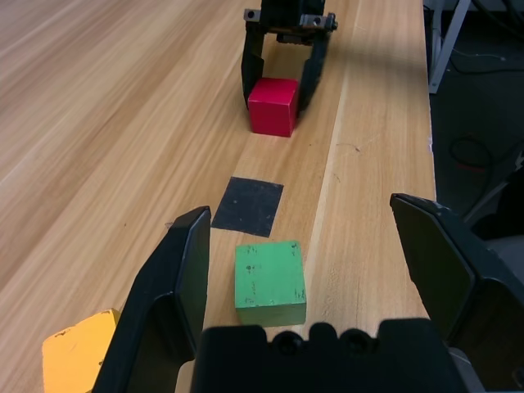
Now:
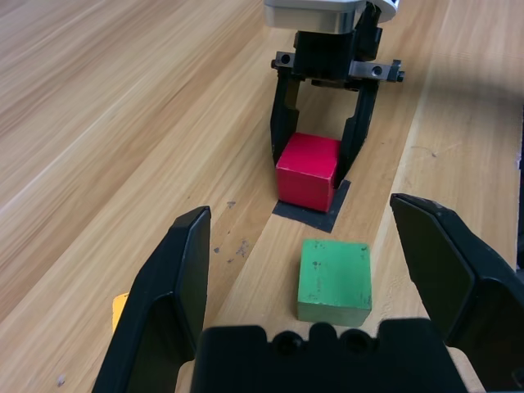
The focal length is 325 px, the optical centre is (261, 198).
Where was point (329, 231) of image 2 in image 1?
[267, 235]
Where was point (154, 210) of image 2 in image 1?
[90, 241]
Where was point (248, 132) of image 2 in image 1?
[181, 151]
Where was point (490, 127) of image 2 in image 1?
[404, 118]
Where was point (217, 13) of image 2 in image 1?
[142, 40]
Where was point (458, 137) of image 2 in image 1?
[377, 130]
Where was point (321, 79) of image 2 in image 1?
moved
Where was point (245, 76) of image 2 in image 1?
[174, 98]
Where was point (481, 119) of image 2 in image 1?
[395, 111]
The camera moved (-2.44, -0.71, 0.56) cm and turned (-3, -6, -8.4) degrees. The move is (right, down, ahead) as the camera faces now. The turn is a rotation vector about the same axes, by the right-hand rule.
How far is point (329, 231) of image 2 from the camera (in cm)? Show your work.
Match in image 1: (267, 235)
Lens distortion: small
With the camera's turn undone = (267, 235) rotated by (3, 6, 8.4) degrees = (297, 221)
Parallax in x = 297 - 329 = -32 px
Pixels from centre = 297 - 261 = 36 px
Depth = (focal length * move right - pixels from centre * move ahead) / parallax = (325 * (-2.44) - 36 * 0.56) / (-32) = (-793 - 20.16) / (-32) = -813.16 / (-32) = 25.4 cm
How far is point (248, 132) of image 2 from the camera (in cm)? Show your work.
Match in image 1: (181, 151)
Lens distortion: small
With the camera's turn undone = (181, 151) rotated by (3, 6, 8.4) degrees = (224, 126)
Parallax in x = 224 - 248 = -24 px
Pixels from centre = 224 - 261 = -37 px
Depth = (focal length * move right - pixels from centre * move ahead) / parallax = (325 * (-2.44) - (-37) * 0.56) / (-24) = (-793 - (-20.72)) / (-24) = -772.28 / (-24) = 32.2 cm
